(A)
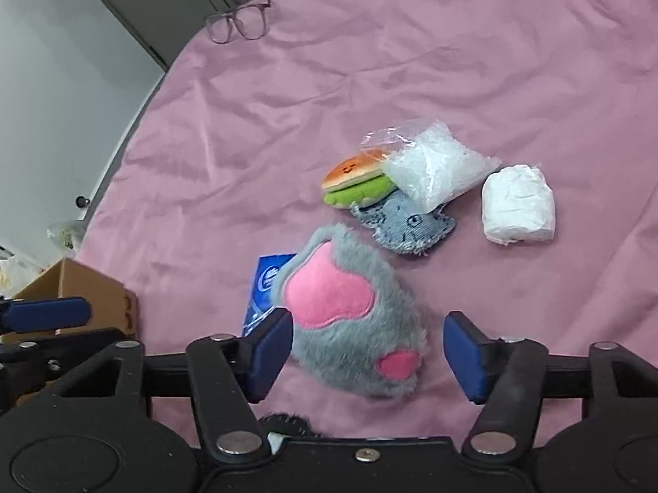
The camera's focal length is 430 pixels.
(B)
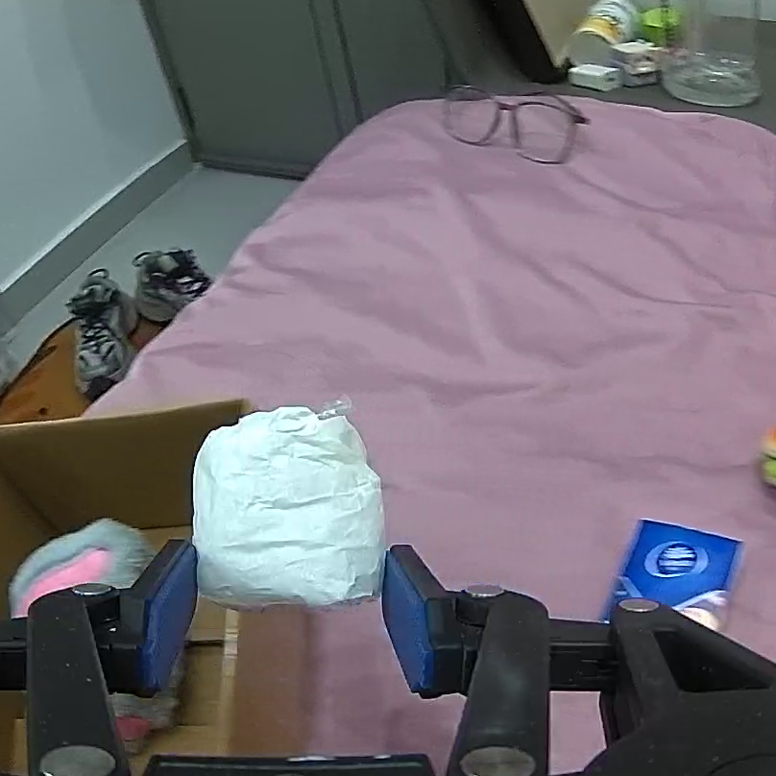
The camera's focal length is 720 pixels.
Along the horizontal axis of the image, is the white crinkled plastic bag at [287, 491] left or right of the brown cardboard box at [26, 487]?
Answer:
right
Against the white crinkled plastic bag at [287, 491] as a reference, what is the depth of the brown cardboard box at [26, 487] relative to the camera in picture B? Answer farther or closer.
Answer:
farther
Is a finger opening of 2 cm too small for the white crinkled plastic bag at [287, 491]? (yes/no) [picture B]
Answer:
yes
